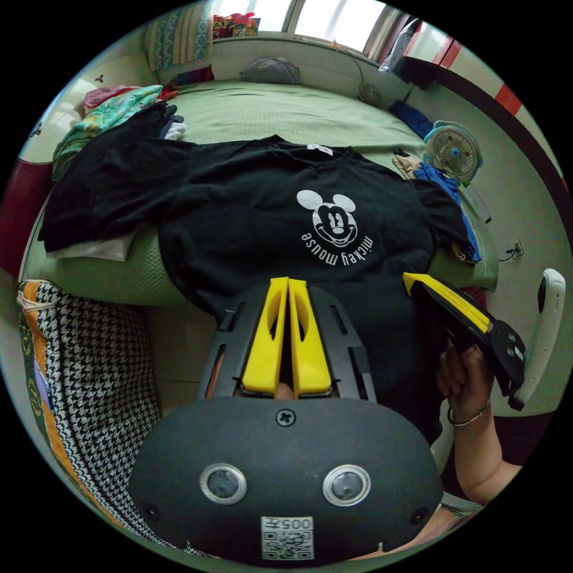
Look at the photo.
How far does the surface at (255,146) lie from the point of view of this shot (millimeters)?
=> 277 mm
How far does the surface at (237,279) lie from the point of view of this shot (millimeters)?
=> 234 mm
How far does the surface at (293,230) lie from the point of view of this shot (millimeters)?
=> 254 mm
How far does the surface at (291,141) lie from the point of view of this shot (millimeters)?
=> 312 mm
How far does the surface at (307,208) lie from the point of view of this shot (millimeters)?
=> 262 mm
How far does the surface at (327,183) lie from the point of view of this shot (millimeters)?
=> 290 mm
